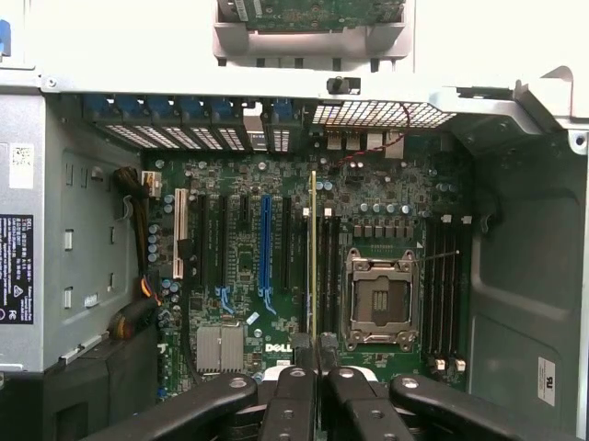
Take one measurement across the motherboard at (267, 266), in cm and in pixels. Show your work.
True size ≈ 31.6 cm
Endpoints: (150, 271), (470, 260)
Size in the image = √((470 - 150)² + (271 - 260)²) = 320 px
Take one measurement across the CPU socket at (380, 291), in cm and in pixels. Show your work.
True size ≈ 8.3 cm
Endpoints: (379, 343), (381, 259)
Size in the image = √((381 - 379)² + (343 - 259)²) = 84 px
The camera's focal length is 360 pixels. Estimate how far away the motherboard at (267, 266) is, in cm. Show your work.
Depth = focal length × true size / size in the image = 360 × 31.6 / 320 = 35.5 cm
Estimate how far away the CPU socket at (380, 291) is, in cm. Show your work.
Depth = focal length × true size / size in the image = 360 × 8.3 / 84 = 35.6 cm
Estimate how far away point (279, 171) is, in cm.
35.7
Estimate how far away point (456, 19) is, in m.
0.380
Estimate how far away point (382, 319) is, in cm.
35.9
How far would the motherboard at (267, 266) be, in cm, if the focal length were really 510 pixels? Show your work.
Depth = focal length × true size / size in the image = 510 × 31.6 / 320 = 50.4 cm
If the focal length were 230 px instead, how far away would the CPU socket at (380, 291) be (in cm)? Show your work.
Depth = focal length × true size / size in the image = 230 × 8.3 / 84 = 22.7 cm
